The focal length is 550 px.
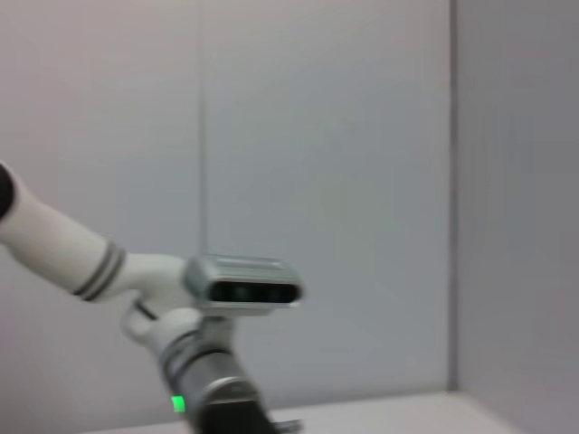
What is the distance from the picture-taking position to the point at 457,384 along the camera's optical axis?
927 millimetres

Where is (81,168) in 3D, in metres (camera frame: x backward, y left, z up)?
(-0.772, 0.299, 0.070)

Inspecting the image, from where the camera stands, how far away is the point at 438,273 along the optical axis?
0.935 metres

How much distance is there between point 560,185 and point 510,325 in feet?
0.721

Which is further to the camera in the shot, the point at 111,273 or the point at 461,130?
the point at 461,130

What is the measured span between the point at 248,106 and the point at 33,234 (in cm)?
44.2

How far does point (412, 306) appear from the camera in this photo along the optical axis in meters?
0.927

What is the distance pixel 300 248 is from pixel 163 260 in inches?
14.41

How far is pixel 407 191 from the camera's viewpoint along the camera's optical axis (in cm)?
91.5

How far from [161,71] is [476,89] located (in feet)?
1.618

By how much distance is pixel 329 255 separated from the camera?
88.1cm

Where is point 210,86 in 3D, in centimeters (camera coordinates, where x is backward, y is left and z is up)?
(-81.5, 12.7, 19.6)

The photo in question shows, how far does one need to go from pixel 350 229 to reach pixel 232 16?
0.374 metres

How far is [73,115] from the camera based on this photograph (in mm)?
767

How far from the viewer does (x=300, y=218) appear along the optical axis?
86.3 centimetres

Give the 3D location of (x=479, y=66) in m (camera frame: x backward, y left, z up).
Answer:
(-0.880, -0.293, 0.242)

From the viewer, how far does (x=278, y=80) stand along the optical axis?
84.4 centimetres

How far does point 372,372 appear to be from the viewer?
0.912 m

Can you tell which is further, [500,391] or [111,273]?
[500,391]

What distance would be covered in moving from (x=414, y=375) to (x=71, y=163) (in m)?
0.640
